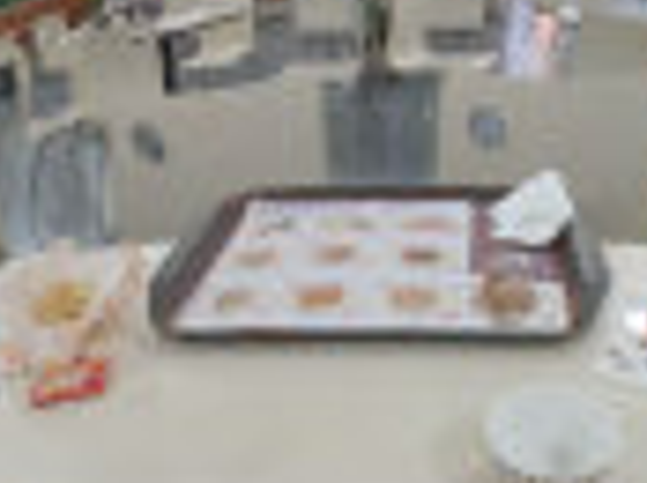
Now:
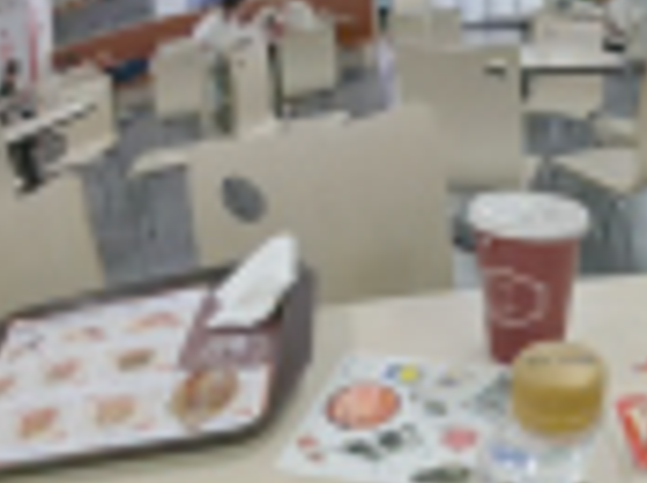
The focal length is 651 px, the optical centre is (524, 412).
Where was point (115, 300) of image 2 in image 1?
[371, 199]
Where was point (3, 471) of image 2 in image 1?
[284, 337]
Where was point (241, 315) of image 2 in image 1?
[523, 235]
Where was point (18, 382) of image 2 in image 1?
[279, 257]
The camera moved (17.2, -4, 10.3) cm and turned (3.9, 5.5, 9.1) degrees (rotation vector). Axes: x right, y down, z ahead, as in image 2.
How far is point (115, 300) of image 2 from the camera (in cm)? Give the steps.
Match in image 1: (371, 199)
Lens distortion: too large to triangulate
Estimated depth ≈ 60.6 cm
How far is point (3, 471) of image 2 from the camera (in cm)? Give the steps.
Match in image 1: (284, 337)
Lens distortion: too large to triangulate
Estimated depth ≈ 39.6 cm
